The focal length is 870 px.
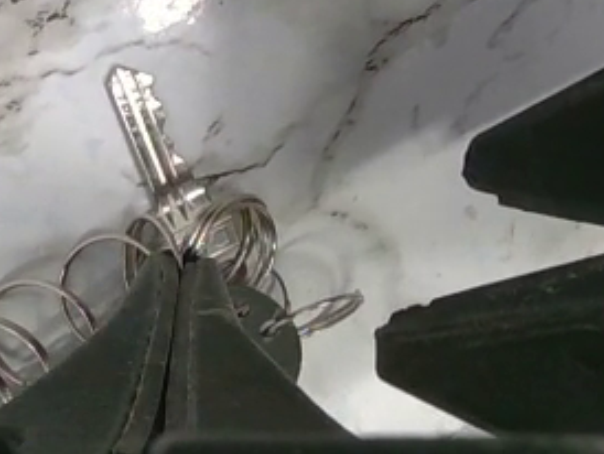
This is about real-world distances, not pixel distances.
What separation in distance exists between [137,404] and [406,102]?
10.4cm

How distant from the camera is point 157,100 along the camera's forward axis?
151 mm

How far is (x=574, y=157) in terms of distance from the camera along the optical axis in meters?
0.156

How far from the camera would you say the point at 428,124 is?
0.178 meters

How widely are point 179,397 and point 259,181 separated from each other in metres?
0.084

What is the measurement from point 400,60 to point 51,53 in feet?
0.220

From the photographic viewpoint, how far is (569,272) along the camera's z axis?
11.6 cm

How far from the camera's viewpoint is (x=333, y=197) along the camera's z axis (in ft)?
0.577

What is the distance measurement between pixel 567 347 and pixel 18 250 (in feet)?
0.307

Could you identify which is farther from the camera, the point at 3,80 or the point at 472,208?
the point at 472,208

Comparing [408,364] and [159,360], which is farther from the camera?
[408,364]

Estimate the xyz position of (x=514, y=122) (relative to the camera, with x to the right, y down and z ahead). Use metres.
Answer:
(0.038, -0.019, 0.158)

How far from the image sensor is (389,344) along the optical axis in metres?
0.137

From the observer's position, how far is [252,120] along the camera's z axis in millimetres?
161

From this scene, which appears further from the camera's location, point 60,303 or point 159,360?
point 60,303

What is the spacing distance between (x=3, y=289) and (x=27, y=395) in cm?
7.3

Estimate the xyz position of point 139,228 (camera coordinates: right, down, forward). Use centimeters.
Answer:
(-3.1, 0.0, 16.1)

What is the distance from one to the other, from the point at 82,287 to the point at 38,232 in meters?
0.015

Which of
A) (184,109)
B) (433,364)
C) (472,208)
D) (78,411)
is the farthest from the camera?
(472,208)

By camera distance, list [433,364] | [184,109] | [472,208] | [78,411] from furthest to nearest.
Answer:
[472,208] → [184,109] → [433,364] → [78,411]

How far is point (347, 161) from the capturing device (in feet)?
0.569

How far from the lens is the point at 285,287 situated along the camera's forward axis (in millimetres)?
181

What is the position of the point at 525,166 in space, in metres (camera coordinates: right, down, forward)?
(0.041, -0.011, 0.162)
